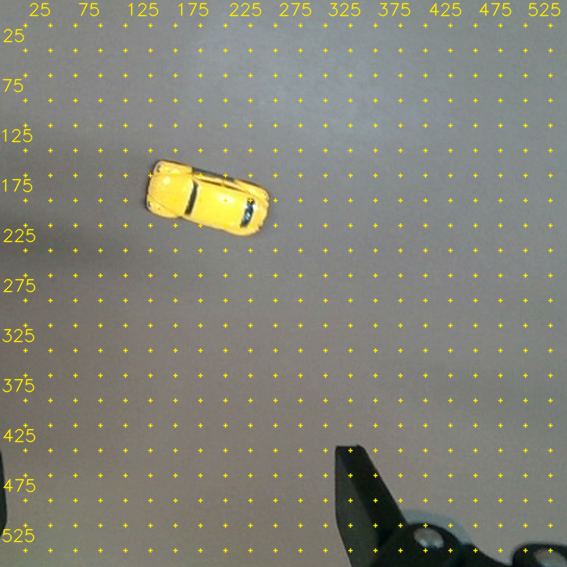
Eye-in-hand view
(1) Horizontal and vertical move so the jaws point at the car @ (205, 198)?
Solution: 1.1 cm to the right; 6.7 cm up
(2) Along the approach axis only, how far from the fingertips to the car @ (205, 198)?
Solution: 31.1 cm
